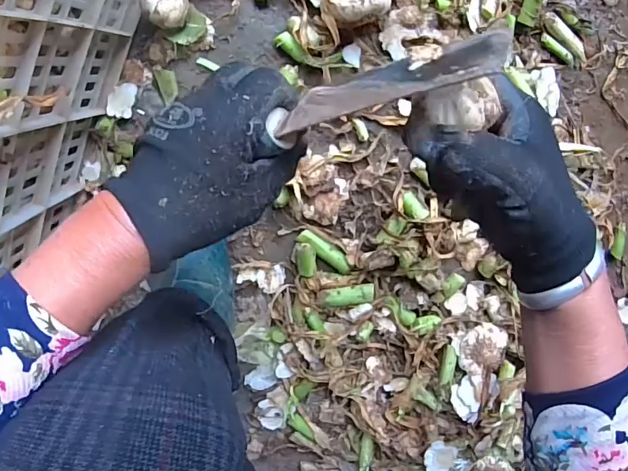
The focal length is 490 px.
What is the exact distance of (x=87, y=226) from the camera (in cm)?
22.8

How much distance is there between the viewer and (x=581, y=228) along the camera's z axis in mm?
231

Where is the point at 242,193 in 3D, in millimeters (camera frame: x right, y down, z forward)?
(-37, -22, 250)

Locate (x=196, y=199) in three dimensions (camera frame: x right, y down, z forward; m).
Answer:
(-0.058, -0.019, 0.237)

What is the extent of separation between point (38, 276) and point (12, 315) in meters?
0.024

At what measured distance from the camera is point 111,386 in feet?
0.701

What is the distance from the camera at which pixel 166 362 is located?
26.1 centimetres

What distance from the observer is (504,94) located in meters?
0.240

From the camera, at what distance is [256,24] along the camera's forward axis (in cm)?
43.3

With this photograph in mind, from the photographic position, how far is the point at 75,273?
0.220m

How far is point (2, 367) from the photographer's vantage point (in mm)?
200

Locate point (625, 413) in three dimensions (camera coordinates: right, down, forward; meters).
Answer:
(0.186, 0.090, 0.225)

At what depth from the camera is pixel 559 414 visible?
9.67 inches
